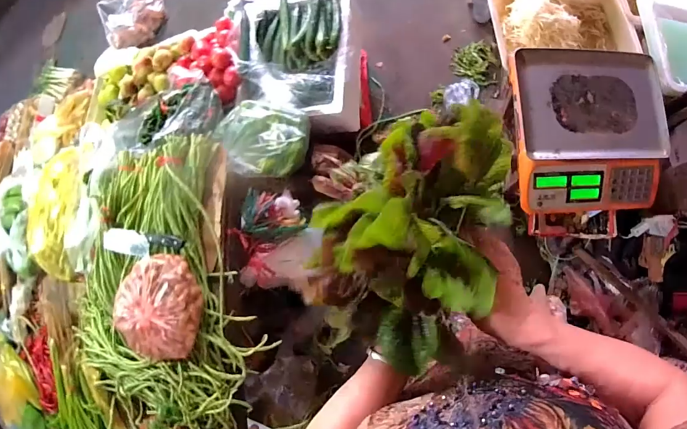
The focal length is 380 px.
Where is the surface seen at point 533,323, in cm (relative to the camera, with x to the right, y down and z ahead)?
(20.2, 11.8, 35.8)

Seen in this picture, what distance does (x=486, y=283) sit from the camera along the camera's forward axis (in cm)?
31.2

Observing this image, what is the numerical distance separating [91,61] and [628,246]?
3554 mm

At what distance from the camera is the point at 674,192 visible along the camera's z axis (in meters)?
0.695

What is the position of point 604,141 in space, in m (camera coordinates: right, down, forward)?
(0.511, -0.148, 0.610)

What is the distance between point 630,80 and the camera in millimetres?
575

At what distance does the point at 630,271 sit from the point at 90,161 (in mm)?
1564

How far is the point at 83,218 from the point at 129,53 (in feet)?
4.023

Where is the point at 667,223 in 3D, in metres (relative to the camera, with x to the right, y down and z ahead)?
(0.792, 0.024, 0.683)

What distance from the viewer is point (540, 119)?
642 mm

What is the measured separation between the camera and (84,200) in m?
0.846

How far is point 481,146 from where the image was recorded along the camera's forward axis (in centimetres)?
35.4

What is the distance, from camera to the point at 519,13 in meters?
0.756

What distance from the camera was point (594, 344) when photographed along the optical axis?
326 millimetres

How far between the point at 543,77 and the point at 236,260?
0.731 metres

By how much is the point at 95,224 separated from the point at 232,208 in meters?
0.383

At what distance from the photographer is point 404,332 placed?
1.240ft
